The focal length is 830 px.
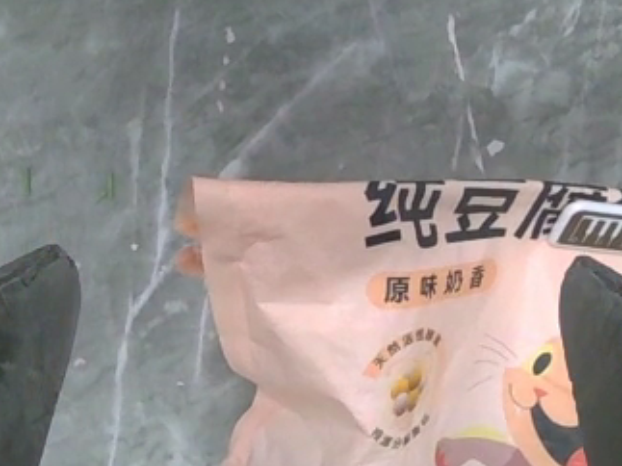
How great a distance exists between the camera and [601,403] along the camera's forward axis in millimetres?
123

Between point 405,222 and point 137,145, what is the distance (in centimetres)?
13.9

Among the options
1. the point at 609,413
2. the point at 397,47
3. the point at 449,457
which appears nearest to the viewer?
the point at 609,413

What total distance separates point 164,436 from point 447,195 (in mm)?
160

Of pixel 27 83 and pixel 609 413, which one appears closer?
pixel 609 413

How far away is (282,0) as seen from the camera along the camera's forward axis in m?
0.354

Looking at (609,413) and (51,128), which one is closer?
(609,413)

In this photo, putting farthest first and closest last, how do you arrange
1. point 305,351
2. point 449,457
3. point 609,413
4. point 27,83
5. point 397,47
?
point 397,47, point 27,83, point 449,457, point 305,351, point 609,413

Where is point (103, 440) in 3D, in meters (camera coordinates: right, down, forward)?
(-0.080, 0.080, 0.335)

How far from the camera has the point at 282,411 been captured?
0.926 feet

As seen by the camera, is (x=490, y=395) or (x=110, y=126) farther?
(x=110, y=126)

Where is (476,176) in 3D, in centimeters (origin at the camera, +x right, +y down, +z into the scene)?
(7.5, -2.6, 37.2)

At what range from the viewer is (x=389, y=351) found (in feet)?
0.832

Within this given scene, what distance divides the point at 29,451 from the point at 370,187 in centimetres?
13.3

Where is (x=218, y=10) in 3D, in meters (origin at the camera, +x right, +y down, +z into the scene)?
(-0.039, -0.094, 0.348)

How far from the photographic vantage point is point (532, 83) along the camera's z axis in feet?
1.247

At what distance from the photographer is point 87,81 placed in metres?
0.336

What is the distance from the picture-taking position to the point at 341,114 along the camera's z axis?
1.179 ft

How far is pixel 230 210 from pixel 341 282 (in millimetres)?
39

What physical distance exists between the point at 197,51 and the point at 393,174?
0.099 meters

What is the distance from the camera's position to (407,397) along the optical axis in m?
0.261

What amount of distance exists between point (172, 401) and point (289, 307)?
0.378ft

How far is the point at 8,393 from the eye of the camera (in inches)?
4.86
